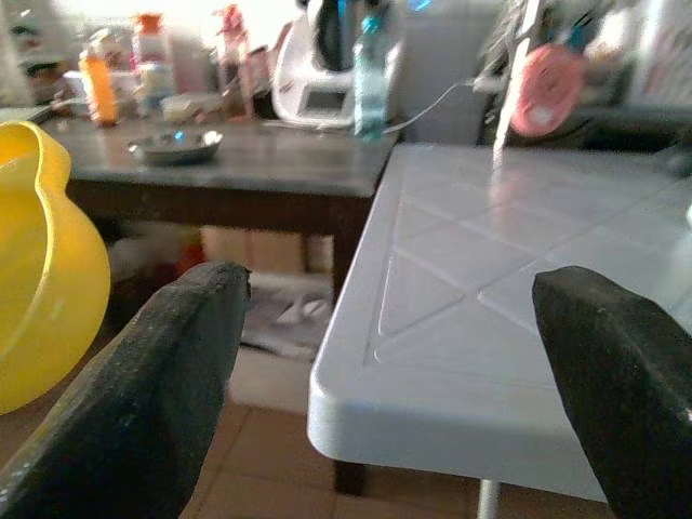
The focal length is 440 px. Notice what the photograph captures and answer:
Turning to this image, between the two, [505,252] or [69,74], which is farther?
[69,74]

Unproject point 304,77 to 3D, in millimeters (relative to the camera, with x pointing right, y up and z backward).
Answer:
(-90, 411, -1019)

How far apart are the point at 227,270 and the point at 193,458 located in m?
0.04

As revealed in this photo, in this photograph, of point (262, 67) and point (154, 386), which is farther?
point (262, 67)

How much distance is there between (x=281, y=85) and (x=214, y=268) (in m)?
1.02

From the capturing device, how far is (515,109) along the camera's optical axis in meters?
0.78

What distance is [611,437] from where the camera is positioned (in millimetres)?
73

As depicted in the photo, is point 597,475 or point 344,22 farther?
point 344,22

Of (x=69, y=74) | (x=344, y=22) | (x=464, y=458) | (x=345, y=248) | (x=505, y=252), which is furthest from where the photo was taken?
(x=69, y=74)

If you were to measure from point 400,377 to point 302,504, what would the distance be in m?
0.85

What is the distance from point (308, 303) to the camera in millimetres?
1165

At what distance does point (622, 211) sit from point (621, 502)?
0.55 metres

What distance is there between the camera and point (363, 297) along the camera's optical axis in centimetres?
32.2

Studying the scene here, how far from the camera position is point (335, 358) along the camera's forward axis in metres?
0.26

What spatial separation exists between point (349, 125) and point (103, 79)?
1.904ft

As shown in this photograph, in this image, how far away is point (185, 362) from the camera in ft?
0.22

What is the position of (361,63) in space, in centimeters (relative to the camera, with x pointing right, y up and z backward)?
(3.6, 36.6, -84.0)

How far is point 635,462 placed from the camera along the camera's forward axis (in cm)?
6.7

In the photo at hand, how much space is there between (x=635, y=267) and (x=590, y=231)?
0.09 metres

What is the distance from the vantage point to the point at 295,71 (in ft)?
3.38

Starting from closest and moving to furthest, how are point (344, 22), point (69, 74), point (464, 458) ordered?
1. point (464, 458)
2. point (344, 22)
3. point (69, 74)

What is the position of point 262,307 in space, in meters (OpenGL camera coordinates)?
(-0.215, -0.145, -1.168)

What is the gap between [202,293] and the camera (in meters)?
0.08
